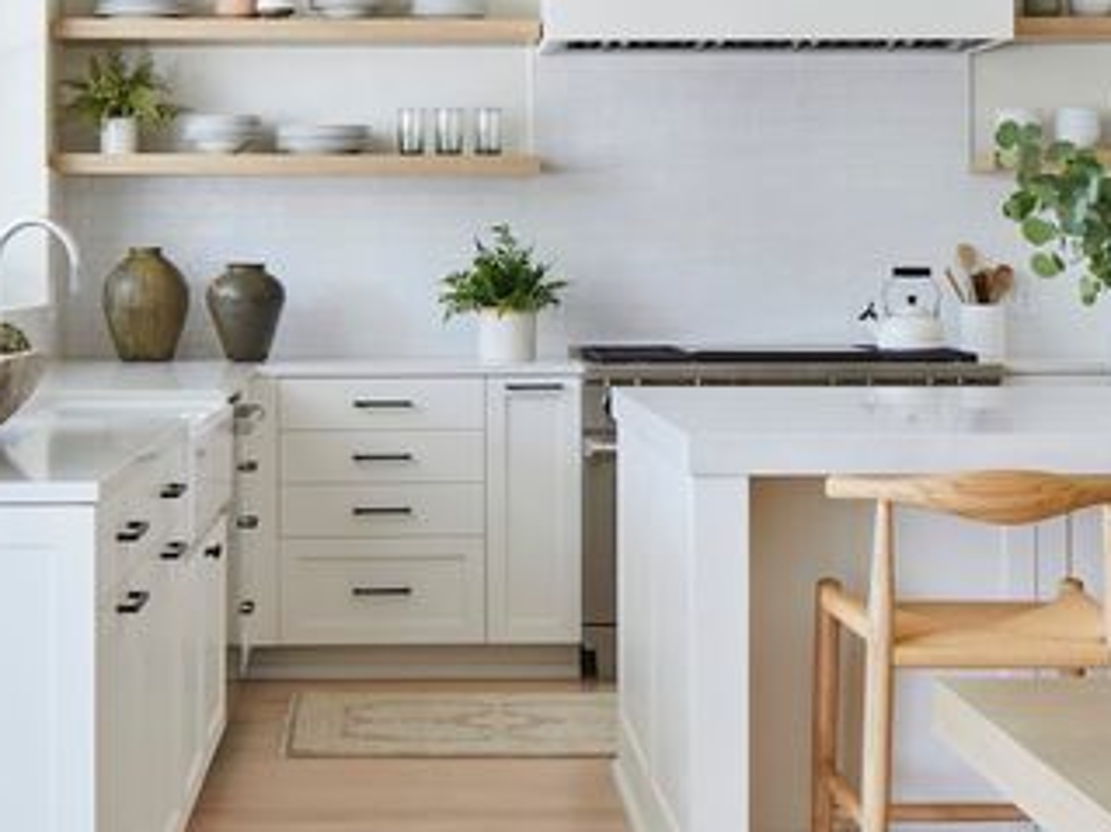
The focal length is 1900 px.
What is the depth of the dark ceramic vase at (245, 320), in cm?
544.9
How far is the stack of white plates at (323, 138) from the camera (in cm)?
557.0
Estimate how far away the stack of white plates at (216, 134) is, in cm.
557.4
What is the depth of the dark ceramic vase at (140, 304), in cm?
542.6
